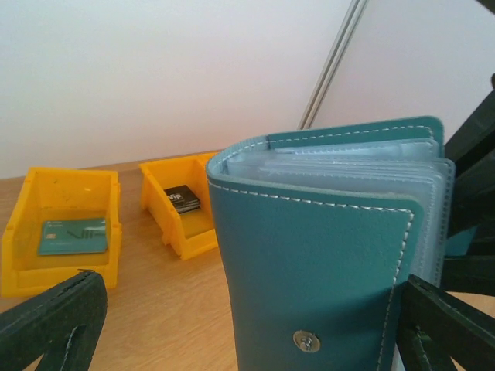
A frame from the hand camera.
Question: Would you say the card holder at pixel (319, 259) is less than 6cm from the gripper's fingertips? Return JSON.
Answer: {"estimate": true}

